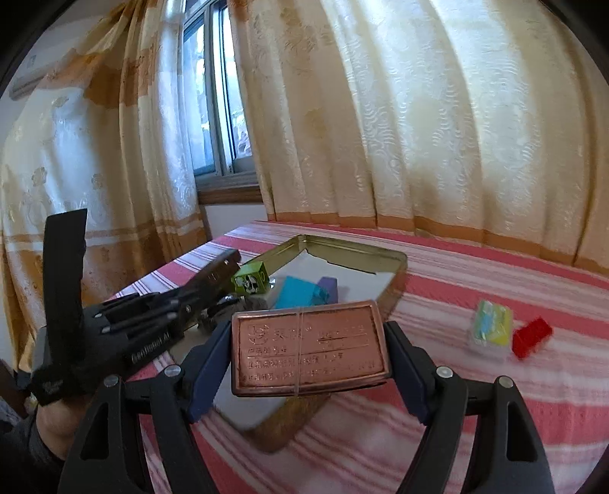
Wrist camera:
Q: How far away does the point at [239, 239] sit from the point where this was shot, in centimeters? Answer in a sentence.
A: From where the picture was taken, the point at [239, 239] is about 59 centimeters away.
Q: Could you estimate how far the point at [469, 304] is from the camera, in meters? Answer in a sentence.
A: The depth of the point at [469, 304] is 0.26 meters.
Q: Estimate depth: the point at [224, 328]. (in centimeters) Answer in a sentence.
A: Seen from the camera, the point at [224, 328] lies at a depth of 10 centimeters.
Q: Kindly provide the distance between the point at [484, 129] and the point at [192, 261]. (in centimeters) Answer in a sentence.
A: Measured point to point, the point at [484, 129] and the point at [192, 261] are 69 centimeters apart.
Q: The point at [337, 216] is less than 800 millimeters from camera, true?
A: yes
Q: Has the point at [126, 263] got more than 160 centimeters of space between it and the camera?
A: no
